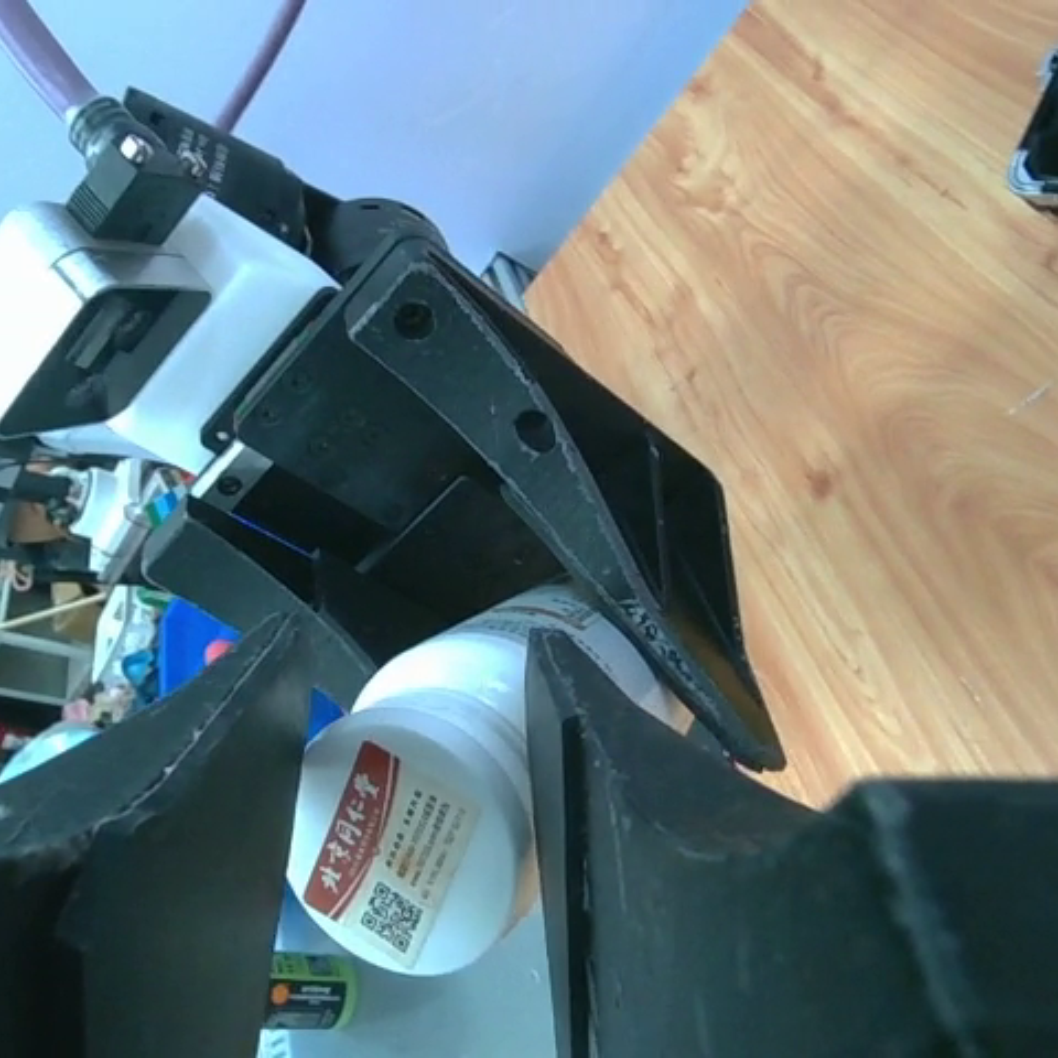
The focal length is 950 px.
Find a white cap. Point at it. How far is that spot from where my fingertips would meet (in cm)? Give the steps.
Where the fingertips would meet: at (415, 638), depth ≈ 14.9 cm
White cap: at (422, 849), depth ≈ 13.8 cm
Ahead = object depth − fingertip depth = 13.8 − 14.9 = -1.1 cm
Right of the fingertips ≈ 0.1 cm
Down from the fingertips ≈ 3.0 cm
Distance = √(ahead² + right² + down²) = √((-1.1)² + 0.1² + 3.0²) = 3.2 cm
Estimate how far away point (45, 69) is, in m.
0.180
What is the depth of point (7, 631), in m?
4.376
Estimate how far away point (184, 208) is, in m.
0.189
